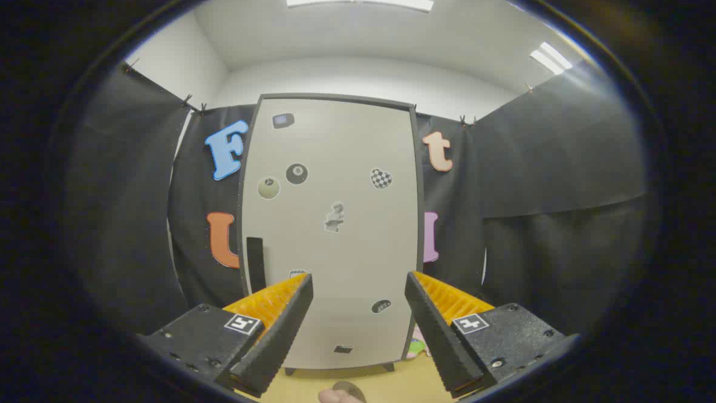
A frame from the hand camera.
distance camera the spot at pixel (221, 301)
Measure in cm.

70.4

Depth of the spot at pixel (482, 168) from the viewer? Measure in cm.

97.5

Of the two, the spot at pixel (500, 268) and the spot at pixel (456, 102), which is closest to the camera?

spot at pixel (500, 268)

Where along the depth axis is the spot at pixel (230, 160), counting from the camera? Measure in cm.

84.8

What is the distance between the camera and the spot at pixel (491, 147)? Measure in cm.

88.6

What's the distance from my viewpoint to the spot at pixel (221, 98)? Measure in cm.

106.3

